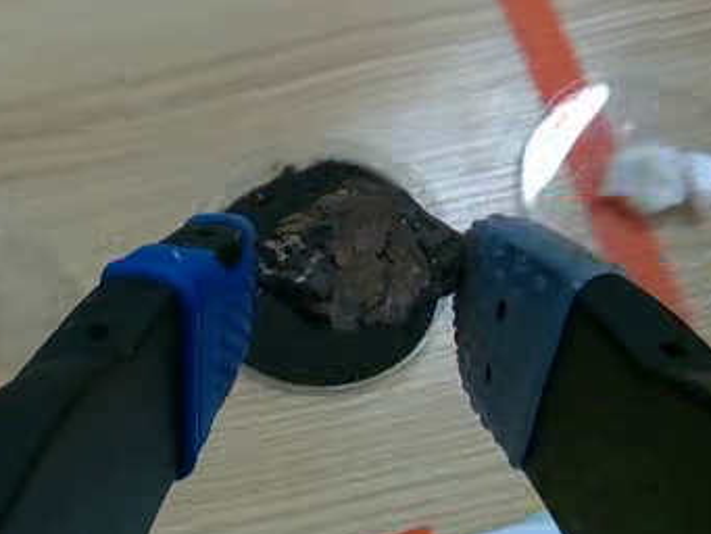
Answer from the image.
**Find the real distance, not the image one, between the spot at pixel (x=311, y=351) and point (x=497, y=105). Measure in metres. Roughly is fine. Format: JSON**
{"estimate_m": 0.12}

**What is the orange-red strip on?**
The orange-red strip is on the pale wood-grain surface.

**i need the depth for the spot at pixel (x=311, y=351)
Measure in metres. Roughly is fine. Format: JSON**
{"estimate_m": 0.27}

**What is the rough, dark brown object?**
A rock-like lump

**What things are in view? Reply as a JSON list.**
["gripper fingers", "rough brown lump", "round black object", "orange-red strip", "clear shiny object", "white object", "wood-grain surface"]

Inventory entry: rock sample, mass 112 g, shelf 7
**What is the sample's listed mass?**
112 g

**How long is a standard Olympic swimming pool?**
An Olympic swimming pool is 50 metres long.

